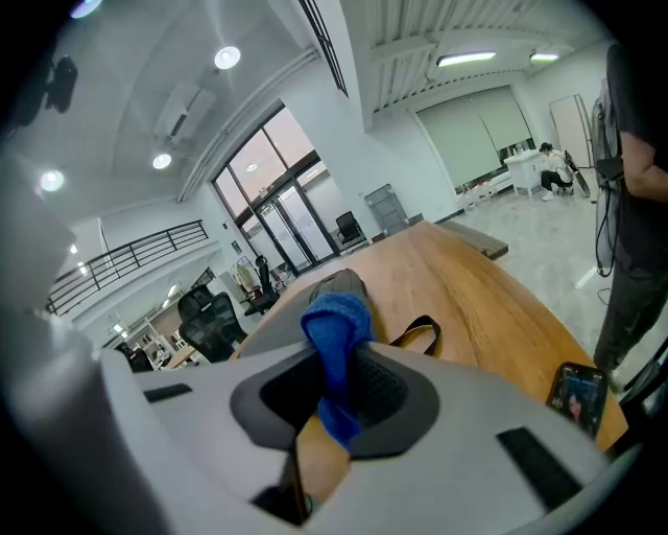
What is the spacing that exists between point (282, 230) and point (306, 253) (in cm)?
103.7

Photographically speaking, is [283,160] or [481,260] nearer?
[481,260]

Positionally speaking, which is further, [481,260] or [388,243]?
[388,243]

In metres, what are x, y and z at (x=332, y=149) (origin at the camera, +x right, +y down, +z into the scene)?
(-0.046, -2.644, 3.259)

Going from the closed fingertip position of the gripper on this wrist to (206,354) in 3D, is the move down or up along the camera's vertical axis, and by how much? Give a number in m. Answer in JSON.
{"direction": "down", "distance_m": 0.618}

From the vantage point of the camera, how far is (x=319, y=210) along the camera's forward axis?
423.1 cm

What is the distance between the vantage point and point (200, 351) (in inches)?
32.69

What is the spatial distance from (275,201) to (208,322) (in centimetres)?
420.6

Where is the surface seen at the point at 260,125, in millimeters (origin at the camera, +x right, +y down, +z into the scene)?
(-2163, -3991, 3507)

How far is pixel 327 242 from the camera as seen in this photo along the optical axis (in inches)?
177.57

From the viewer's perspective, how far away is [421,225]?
784 mm

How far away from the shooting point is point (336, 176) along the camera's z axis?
11.433 ft

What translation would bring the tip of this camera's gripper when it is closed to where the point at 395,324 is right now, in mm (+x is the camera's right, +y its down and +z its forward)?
(142, 85, 218)

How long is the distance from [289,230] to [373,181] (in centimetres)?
273.0

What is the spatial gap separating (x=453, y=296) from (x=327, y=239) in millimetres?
4253

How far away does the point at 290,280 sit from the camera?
4.874 meters

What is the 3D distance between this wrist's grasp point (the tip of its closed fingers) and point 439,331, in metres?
0.250

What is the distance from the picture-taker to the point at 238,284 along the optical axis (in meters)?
5.417

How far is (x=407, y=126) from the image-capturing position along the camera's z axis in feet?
8.716

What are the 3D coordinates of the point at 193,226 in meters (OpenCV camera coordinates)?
(-5.149, -1.321, 4.572)

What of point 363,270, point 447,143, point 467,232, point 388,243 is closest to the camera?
point 363,270

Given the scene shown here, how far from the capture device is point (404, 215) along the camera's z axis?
335.0 centimetres

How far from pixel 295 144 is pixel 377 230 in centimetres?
316.9

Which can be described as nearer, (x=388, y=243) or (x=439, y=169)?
(x=388, y=243)

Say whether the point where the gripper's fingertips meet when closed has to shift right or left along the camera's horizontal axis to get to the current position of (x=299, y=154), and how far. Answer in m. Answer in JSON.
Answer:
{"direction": "left", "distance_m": 0.941}

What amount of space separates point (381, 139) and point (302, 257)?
3.851 meters

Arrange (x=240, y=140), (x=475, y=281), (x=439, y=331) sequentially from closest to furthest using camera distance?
1. (x=439, y=331)
2. (x=475, y=281)
3. (x=240, y=140)
